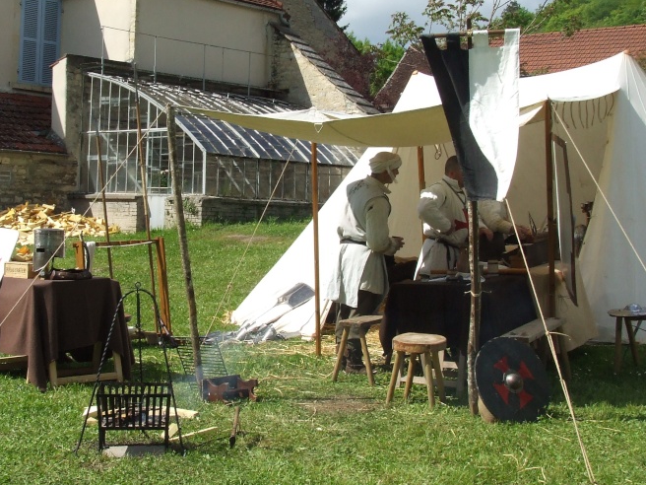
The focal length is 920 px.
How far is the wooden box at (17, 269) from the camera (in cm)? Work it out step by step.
Endpoints: (4, 271), (33, 272)
Actual size ≈ 19.6 cm
Apparent size = √((33 - 4)² + (272 - 271)²) = 29 px
Depth = focal length · actual size / apparent size = 920 · 19.6 / 29 = 621.8 cm
